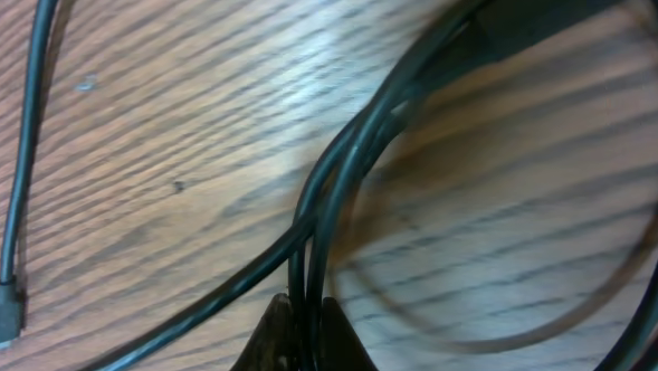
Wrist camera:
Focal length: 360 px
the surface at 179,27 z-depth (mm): 97
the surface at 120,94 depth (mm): 107
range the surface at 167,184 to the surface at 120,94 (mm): 31
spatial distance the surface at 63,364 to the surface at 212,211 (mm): 118
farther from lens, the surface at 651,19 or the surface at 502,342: surface at 502,342
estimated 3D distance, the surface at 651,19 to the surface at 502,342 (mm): 90
